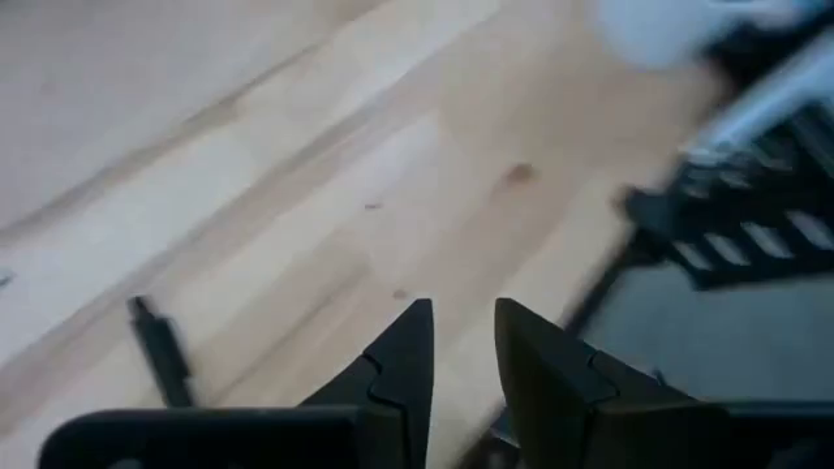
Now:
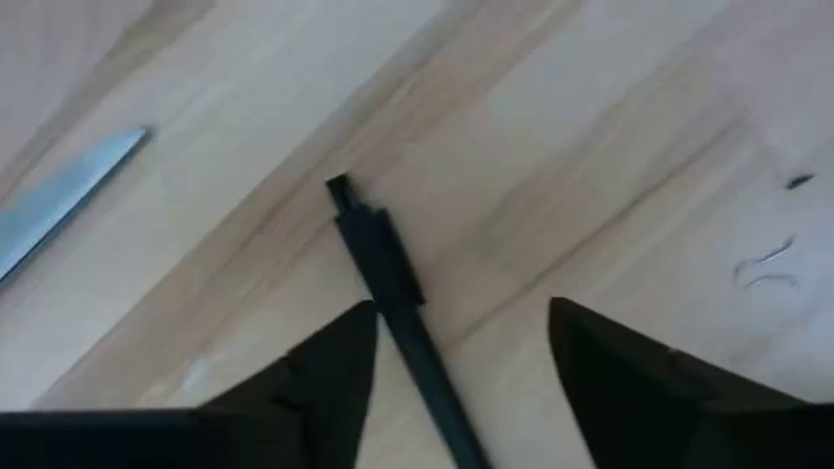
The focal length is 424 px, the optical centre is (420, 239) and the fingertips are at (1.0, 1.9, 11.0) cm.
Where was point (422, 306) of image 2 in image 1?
[189, 380]
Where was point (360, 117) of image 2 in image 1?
[159, 267]
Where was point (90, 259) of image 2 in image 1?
out of view
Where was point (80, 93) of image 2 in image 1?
out of view
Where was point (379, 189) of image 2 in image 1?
[165, 307]
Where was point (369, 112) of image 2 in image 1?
[165, 264]
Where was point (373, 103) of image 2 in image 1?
[164, 261]
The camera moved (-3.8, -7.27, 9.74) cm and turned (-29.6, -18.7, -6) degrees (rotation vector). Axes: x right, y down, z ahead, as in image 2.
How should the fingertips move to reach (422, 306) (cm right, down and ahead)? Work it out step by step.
Match in image 1: (189, 380)
Lens distortion: small
Without the rotation = (189, 380) rotated by (29.6, 18.7, 6) degrees = (350, 136)
Parallax in y = 136 − 306 = -170 px
Pixels from centre = 136 − 239 = -103 px
Depth = (focal length × move down − pixels from centre × move ahead) / parallax = (424 × (-7.27) − (-103) × 9.74) / (-170) = (-3082.48 − (-1003.22)) / (-170) = -2079.26 / (-170) = 12.2 cm
Right of the camera = (x − centre x) × depth / focal length = (422 − 420) × 12.2 / 424 = 0.1 cm
Down from the camera = (y − centre y) × depth / focal length = (306 − 239) × 12.2 / 424 = 1.9 cm
Offset = (right, down, depth) − fingertips = (0.1, 1.9, 12.2) − (1.0, 1.9, 11.0) = (-0.9, 0.0, 1.2) cm
Would the fingertips close on that exact spot? maybe
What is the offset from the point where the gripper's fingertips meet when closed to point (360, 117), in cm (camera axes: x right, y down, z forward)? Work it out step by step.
Match in image 1: (159, 267)
Lens distortion: small
Without the rotation = (159, 267) rotated by (29.6, 18.7, 6) degrees = (317, 23)
Parallax in y = 23 − 117 = -94 px
Pixels from centre = 23 − 239 = -216 px
Depth = (focal length × move down − pixels from centre × move ahead) / parallax = (424 × (-7.27) − (-216) × 9.74) / (-94) = (-3082.48 − (-2103.84)) / (-94) = -978.64 / (-94) = 10.4 cm
Right of the camera = (x − centre x) × depth / focal length = (360 − 420) × 10.4 / 424 = -1.5 cm
Down from the camera = (y − centre y) × depth / focal length = (117 − 239) × 10.4 / 424 = -3.0 cm
Offset = (right, down, depth) − fingertips = (-1.5, -3.0, 10.4) − (1.0, 1.9, 11.0) = (-2.5, -4.9, -0.6) cm
Would the fingertips close on that exact spot? no
